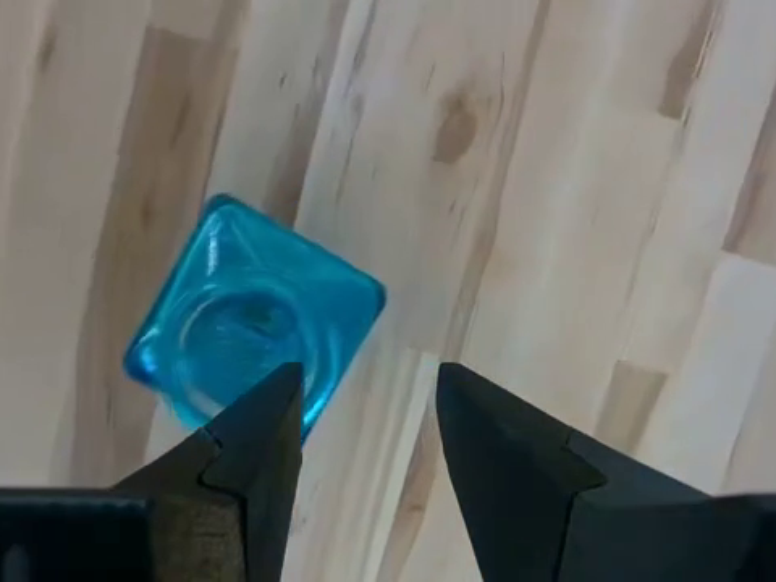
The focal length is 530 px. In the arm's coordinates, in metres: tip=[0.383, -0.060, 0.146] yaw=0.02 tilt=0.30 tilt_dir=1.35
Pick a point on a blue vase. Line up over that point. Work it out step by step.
Blue vase: at (267, 304)
Going straight down, the gripper lands at: (350, 347)
Offset right in the image ≈ -0.026 m
Offset up in the image ≈ 0.014 m
Image right, in the arm's axes = (cos(yaw), sin(yaw)) = (cos(0.02), sin(0.02)) = (1.000, 0.020)
Image up, in the arm's axes = (-sin(yaw), cos(yaw)) = (-0.020, 1.000)
Move = offset right × image right + offset up × image up = -0.026 × (1.000, 0.020) + 0.014 × (-0.020, 1.000) = (-0.026, 0.013) m
New position = tip + move = (0.383, -0.060) + (-0.026, 0.013) = (0.357, -0.047) m
Length of the move = √((-0.026)² + 0.013²) = 0.029 m
Lined up before the move (within 0.02 m)? 0.029 ≥ 0.02, so no
